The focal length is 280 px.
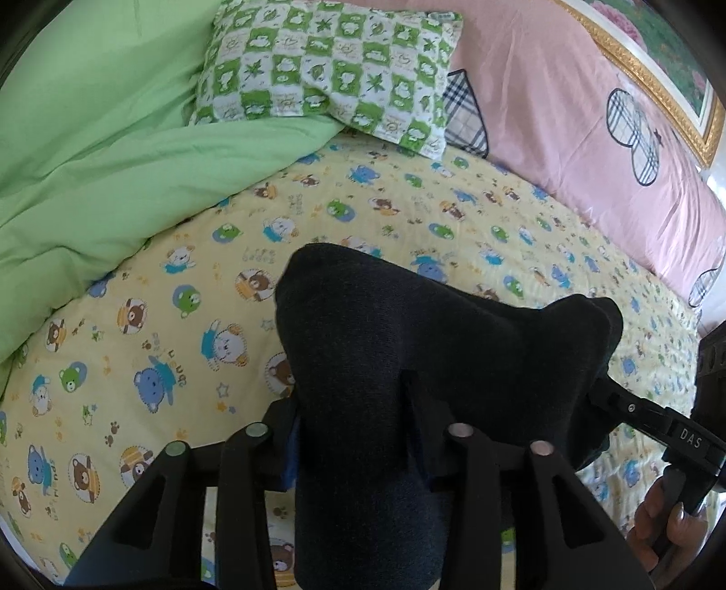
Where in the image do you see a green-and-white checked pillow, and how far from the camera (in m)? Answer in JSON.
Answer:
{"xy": [327, 68], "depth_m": 0.238}

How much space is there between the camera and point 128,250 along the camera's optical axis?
0.597 feet

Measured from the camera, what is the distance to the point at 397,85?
0.264 meters

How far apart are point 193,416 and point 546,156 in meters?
0.543

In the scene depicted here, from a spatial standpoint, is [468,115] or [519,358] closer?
[519,358]

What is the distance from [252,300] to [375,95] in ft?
0.914

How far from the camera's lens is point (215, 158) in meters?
0.224

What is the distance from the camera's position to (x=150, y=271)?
18.7cm

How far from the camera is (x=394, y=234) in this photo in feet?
0.856

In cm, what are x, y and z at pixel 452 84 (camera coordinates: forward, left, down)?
(31.3, -14.8, -34.0)

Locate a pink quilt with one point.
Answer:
[567,114]

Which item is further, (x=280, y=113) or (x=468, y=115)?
(x=468, y=115)

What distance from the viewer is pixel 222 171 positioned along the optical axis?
9.13 inches

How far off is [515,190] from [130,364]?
1.670 feet

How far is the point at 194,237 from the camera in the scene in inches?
8.60

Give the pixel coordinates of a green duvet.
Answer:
[114,136]

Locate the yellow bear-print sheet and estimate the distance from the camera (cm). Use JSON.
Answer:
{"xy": [159, 341], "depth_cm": 15.7}

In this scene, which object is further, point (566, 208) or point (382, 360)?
point (566, 208)

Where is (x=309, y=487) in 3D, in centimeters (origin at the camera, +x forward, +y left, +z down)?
(7.9, 1.6, 6.2)

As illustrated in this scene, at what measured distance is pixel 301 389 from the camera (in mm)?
97

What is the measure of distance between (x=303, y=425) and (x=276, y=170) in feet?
0.948
